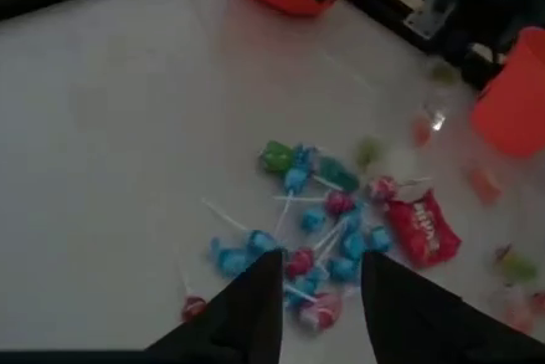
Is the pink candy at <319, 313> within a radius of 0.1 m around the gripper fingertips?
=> No.
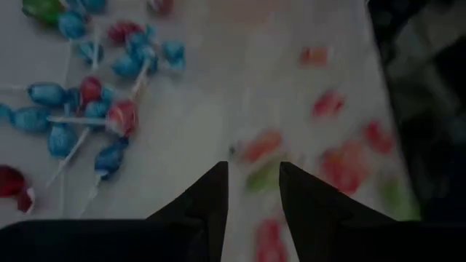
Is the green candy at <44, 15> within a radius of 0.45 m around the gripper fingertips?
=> Yes.
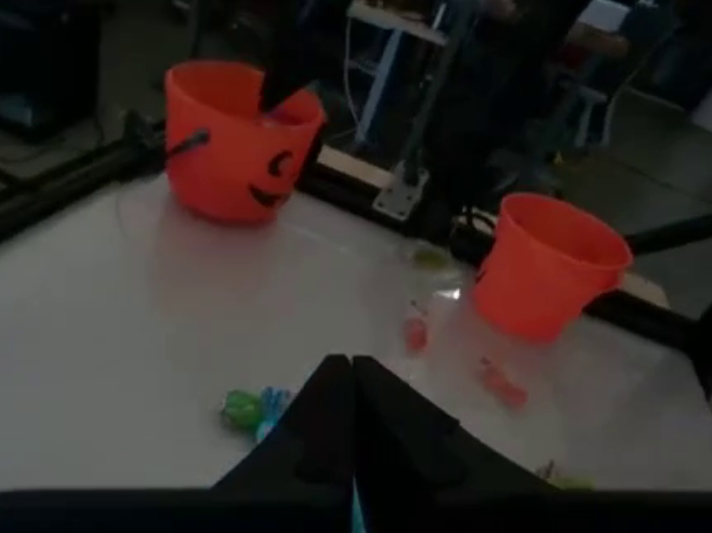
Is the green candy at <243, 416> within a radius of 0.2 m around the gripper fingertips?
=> No.
